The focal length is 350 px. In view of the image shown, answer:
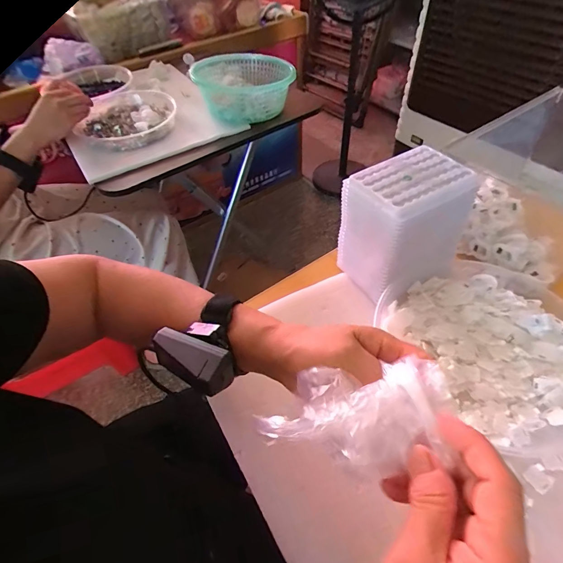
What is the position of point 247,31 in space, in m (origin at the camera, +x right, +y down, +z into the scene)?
(-0.118, -0.878, 1.230)

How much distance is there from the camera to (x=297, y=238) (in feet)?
5.359

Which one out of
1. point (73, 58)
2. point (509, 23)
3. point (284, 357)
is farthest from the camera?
point (73, 58)

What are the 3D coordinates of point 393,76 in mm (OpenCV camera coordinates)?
(654, -1196, 2051)

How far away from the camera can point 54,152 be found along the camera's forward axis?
115.1cm

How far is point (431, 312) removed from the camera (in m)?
0.429

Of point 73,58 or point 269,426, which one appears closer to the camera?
point 269,426

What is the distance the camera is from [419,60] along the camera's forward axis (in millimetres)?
1179

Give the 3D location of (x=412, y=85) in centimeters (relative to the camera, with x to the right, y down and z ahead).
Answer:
(45.6, -68.1, 122.1)

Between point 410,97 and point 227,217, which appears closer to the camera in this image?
point 227,217

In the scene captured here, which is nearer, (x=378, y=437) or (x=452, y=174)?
(x=378, y=437)

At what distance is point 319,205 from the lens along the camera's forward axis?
5.458 feet

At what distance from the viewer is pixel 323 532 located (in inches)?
12.05

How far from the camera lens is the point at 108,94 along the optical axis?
918mm

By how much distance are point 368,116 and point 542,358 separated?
209.1 centimetres

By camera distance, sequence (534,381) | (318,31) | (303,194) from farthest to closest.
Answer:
1. (318,31)
2. (303,194)
3. (534,381)

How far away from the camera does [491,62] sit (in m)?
1.055

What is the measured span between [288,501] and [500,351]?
11.09 inches

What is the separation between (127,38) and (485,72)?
1110mm

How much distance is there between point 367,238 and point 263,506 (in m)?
0.315

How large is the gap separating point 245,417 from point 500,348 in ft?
0.971

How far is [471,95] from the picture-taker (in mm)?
1123

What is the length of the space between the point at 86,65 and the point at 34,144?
42.2 cm
